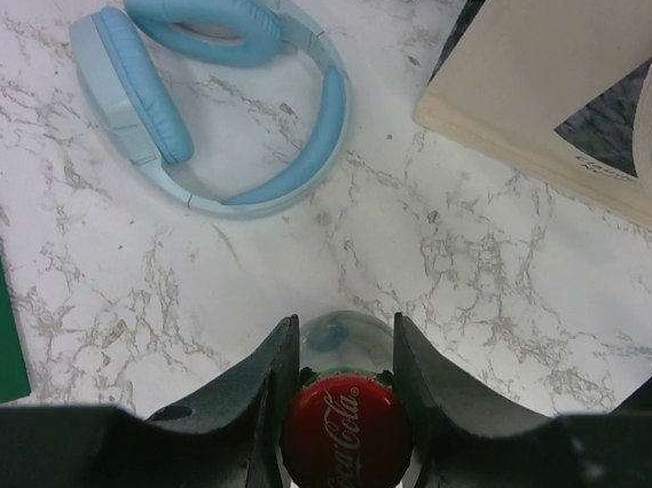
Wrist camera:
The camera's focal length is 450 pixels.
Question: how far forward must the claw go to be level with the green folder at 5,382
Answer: ~0.07 m

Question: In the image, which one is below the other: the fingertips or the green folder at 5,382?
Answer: The green folder at 5,382

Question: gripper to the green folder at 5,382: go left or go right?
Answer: Left

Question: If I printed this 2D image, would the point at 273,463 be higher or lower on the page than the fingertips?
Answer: Lower

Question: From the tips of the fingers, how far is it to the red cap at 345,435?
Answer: ~0.06 m

